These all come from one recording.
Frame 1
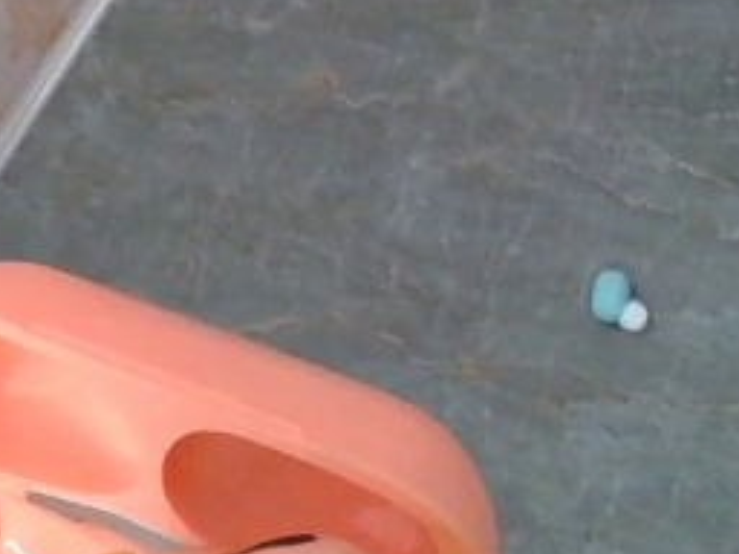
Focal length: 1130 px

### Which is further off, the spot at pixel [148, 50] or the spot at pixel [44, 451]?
The spot at pixel [148, 50].

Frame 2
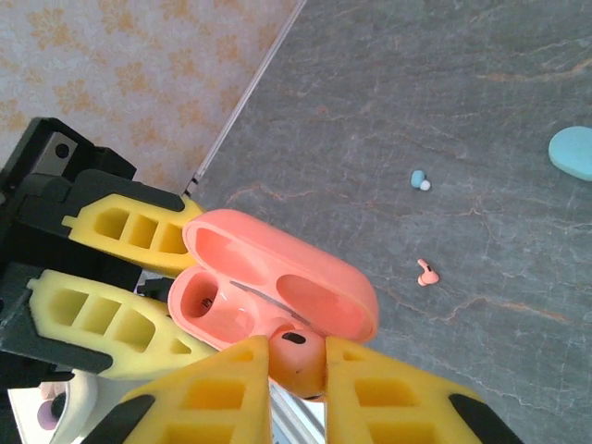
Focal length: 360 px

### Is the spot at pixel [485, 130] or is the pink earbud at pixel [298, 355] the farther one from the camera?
The spot at pixel [485, 130].

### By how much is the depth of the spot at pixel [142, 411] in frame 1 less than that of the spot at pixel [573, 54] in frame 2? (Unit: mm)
286 millimeters.

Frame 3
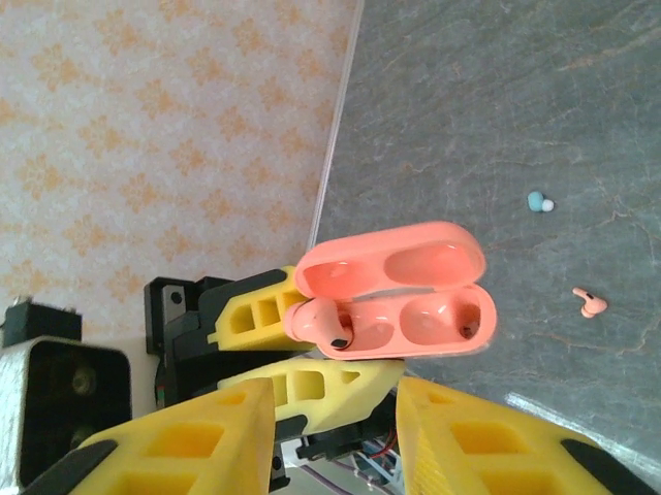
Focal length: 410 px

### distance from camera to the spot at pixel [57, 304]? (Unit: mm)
Roughly 571 millimeters.

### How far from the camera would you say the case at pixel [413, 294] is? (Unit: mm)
Roughly 129 millimeters.

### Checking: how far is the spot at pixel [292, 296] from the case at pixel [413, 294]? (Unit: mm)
Roughly 50 millimeters.

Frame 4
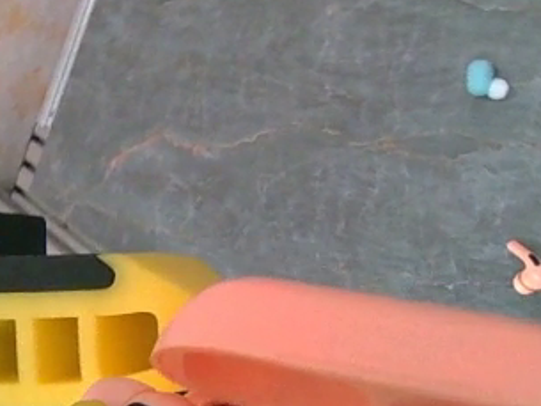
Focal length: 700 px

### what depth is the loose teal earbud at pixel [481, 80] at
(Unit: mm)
Roughly 422 millimeters.

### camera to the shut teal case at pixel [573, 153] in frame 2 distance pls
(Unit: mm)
Roughly 338 millimeters.

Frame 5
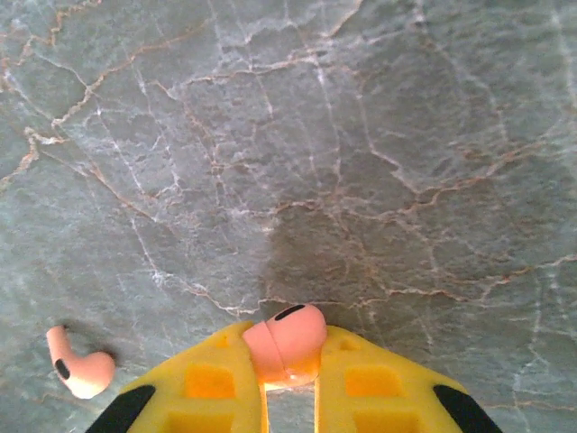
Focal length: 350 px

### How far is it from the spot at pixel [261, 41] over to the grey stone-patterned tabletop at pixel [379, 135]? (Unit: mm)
Roughly 29 millimeters.

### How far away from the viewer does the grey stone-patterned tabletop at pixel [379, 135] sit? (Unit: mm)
Roughly 66 millimeters.

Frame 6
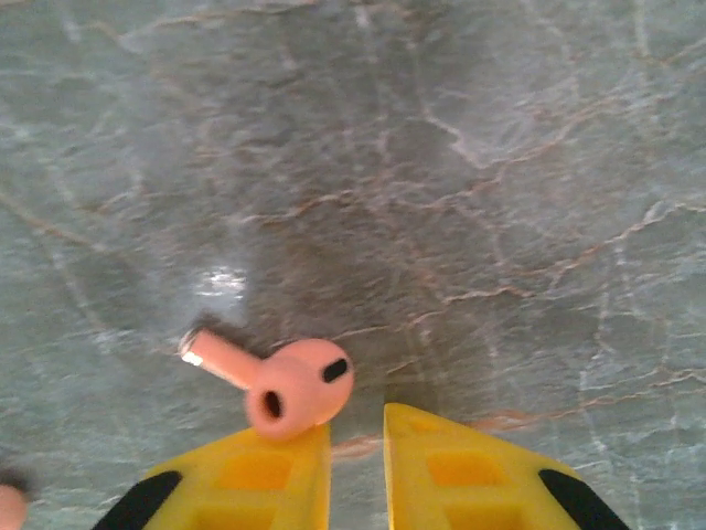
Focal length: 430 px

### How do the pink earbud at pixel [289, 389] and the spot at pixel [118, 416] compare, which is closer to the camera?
The pink earbud at pixel [289, 389].

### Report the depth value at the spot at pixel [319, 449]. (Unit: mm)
Roughly 71 millimeters.

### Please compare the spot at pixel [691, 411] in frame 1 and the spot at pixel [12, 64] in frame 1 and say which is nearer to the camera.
The spot at pixel [691, 411] in frame 1.

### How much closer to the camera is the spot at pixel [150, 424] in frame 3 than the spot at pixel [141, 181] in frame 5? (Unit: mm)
24 millimeters.

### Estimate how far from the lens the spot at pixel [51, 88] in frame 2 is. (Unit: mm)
Roughly 537 millimeters.

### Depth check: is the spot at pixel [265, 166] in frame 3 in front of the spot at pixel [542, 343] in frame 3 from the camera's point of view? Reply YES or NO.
NO.

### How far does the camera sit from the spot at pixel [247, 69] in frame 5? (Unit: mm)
Roughly 70 millimeters.

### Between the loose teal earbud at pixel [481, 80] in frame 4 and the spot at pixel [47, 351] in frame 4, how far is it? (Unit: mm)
Roughly 359 millimeters.

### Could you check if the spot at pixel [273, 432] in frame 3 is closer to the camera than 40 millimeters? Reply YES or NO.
NO.

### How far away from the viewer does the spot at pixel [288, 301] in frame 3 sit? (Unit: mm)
Roughly 156 millimeters.

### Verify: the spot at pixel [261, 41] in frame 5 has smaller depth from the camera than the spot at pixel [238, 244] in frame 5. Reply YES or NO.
YES.

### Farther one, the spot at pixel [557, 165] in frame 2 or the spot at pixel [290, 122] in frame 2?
The spot at pixel [290, 122] in frame 2.

